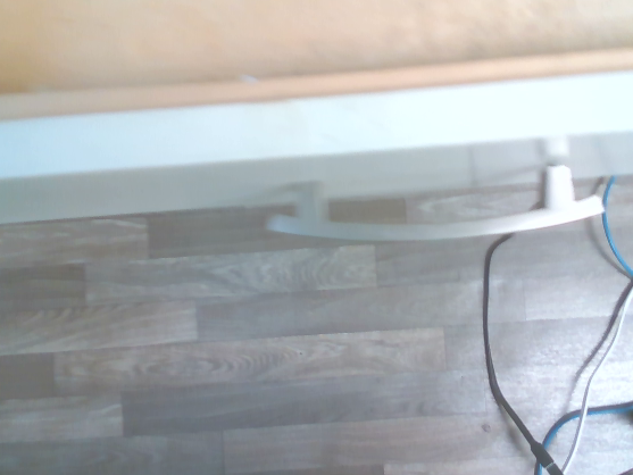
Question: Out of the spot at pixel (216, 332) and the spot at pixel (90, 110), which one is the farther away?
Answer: The spot at pixel (216, 332).

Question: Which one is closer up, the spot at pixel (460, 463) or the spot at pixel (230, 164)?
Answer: The spot at pixel (230, 164).

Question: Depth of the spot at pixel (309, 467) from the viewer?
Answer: 1.023 m.

